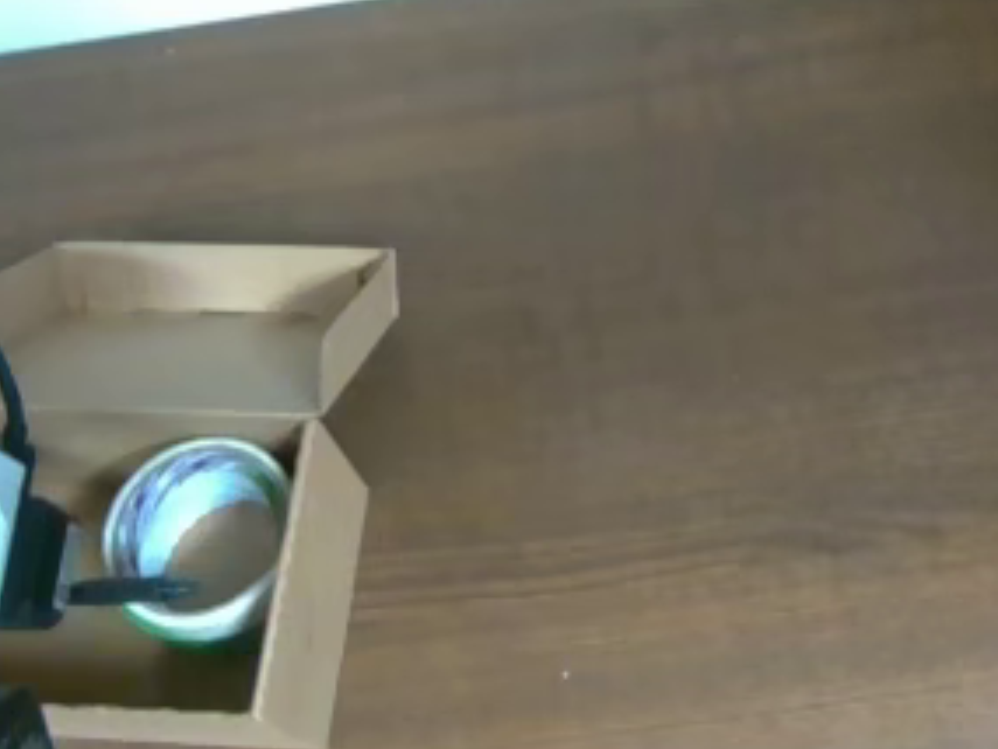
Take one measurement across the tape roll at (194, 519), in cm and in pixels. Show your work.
Actual span ≈ 9.4 cm
Edge pixels: (175, 642), (209, 438)
Apparent span = √((209 − 175)² + (642 − 438)²) = 207 px
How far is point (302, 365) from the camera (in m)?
0.576
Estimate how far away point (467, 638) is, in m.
0.563
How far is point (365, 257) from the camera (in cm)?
63.0
